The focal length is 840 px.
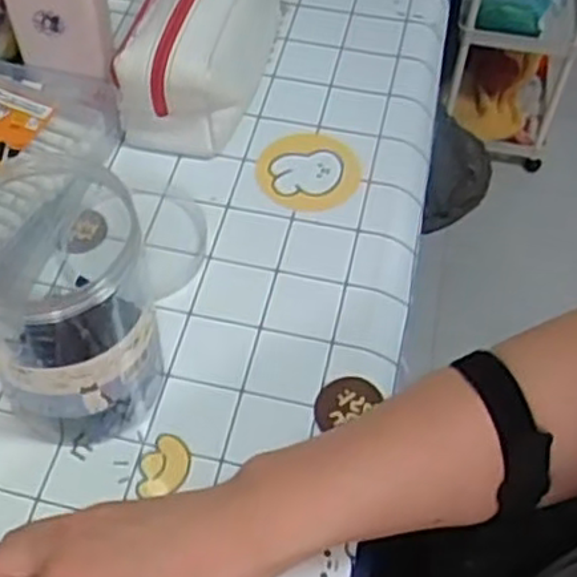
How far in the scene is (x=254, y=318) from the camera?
1.873ft

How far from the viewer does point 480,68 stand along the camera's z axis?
5.606 feet

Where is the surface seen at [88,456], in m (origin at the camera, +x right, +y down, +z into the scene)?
(-0.122, 0.102, 0.505)

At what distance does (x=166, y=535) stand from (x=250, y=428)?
0.454 ft

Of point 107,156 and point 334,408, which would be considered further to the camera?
point 107,156

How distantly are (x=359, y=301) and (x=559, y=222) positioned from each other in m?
1.34

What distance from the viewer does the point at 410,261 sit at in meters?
0.62

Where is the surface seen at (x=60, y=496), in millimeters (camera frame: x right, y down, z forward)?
(-134, 123, 490)

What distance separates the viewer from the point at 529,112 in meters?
1.79

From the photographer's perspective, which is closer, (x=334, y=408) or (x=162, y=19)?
(x=334, y=408)

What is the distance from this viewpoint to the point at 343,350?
0.56 metres

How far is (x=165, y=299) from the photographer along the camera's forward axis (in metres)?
0.57

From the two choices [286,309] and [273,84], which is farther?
[273,84]

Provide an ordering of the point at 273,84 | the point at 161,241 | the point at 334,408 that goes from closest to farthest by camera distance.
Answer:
the point at 334,408 → the point at 161,241 → the point at 273,84

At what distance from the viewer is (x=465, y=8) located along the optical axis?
1.59 meters

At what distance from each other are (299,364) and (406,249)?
13.3 cm

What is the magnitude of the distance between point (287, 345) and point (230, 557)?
0.19m

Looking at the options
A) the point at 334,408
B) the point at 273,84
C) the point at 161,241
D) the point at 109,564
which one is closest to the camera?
the point at 109,564

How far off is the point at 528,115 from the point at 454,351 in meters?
0.53

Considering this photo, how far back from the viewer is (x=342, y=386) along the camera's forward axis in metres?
0.54

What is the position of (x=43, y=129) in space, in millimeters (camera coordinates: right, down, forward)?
(-176, -114, 597)

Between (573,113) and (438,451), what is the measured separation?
1582 millimetres

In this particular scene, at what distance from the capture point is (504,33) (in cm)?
152.0
